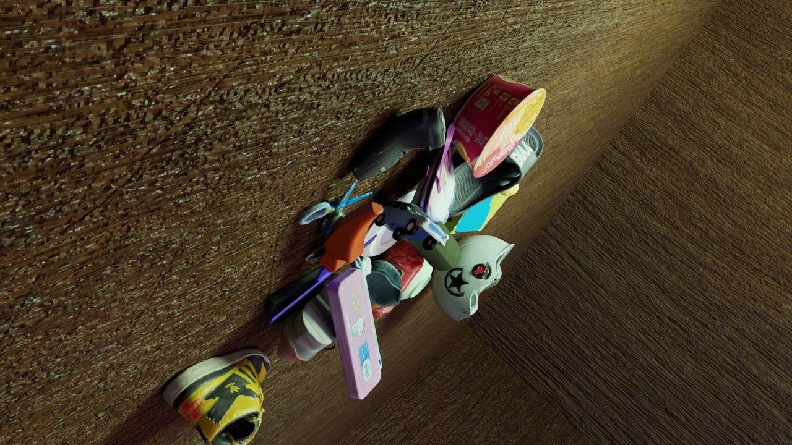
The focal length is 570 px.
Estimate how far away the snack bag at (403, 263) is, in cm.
115.6
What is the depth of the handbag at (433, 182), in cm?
91.0
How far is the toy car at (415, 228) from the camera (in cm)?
87.3
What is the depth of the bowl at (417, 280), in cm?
126.4
